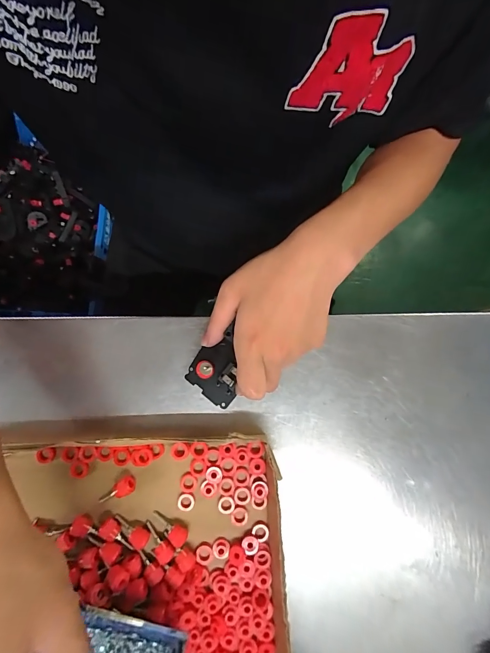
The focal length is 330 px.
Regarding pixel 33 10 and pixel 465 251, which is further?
pixel 465 251

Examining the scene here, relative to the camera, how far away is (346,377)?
32.4 cm

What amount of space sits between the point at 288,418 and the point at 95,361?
0.197 m

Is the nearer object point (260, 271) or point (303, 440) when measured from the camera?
point (260, 271)

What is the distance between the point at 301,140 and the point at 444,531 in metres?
0.408

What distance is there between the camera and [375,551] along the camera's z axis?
300 mm

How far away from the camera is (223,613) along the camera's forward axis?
10.99 inches

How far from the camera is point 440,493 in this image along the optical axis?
307 millimetres

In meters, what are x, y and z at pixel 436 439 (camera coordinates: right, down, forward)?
(0.184, 0.109, 0.314)

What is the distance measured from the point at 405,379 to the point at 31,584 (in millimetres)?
322

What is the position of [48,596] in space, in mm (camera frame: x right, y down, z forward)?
(-111, 152, 184)

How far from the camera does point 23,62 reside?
0.215 meters

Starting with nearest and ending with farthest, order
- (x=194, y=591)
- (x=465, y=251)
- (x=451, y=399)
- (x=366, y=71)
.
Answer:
(x=366, y=71)
(x=194, y=591)
(x=451, y=399)
(x=465, y=251)

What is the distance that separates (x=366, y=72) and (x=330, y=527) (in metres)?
0.378

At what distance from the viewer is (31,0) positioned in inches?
7.10

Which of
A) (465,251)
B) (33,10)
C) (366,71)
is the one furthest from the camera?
(465,251)

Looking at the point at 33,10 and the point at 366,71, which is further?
the point at 366,71

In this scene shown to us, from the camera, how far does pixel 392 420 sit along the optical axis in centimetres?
31.5

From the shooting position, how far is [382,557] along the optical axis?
0.298 m

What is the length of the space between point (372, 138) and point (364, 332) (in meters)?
0.191

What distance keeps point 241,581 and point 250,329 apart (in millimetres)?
222

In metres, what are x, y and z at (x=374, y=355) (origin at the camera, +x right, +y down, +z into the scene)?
(0.130, 0.029, 0.328)

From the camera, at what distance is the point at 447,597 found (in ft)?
0.950
